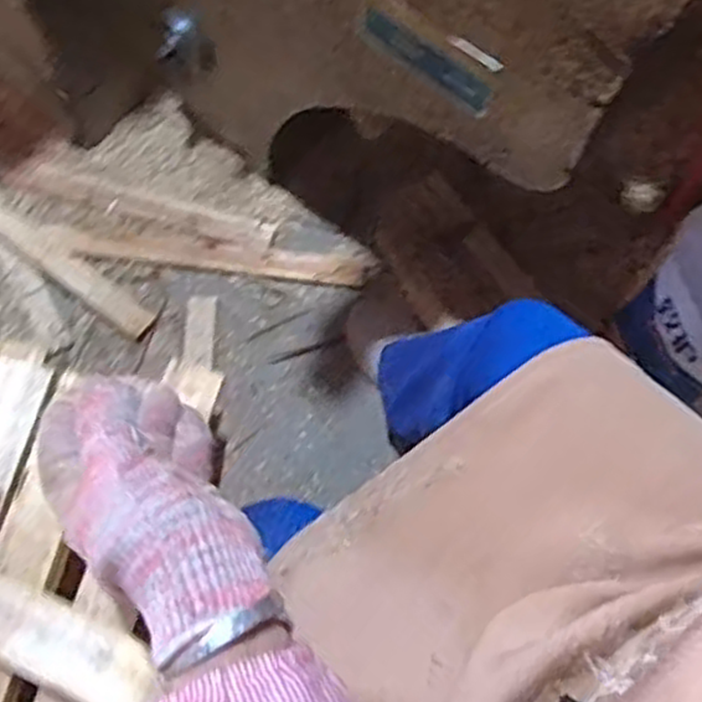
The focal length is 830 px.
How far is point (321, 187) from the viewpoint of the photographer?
3.992 feet

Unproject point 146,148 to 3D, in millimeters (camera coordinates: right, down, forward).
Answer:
(-312, -310, 1242)

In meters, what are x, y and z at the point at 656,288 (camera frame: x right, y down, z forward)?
(0.377, -0.078, 1.031)

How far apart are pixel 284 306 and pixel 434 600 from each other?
2.080 feet

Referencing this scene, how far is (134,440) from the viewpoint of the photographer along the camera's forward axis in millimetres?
396

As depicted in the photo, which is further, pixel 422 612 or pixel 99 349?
pixel 99 349

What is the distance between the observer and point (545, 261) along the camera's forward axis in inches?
46.83

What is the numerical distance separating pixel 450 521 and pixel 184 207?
2.401 ft

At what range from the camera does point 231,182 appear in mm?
1225

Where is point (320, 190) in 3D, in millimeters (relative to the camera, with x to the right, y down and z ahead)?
(-45, -240, 1220)

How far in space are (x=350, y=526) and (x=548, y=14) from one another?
420mm

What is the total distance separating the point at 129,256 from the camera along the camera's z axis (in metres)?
1.168

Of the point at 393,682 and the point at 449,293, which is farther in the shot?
the point at 449,293

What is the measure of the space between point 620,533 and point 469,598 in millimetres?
116

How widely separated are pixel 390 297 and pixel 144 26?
1.597 feet

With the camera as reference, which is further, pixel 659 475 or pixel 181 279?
pixel 181 279

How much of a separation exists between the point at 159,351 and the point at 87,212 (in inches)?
9.47

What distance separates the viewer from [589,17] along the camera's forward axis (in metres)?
0.597

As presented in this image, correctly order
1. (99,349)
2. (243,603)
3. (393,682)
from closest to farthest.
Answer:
(243,603), (393,682), (99,349)

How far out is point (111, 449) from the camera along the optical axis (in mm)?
385

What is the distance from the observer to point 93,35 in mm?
1030

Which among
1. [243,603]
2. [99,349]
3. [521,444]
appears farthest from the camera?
[99,349]

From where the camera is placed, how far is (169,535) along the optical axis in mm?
371
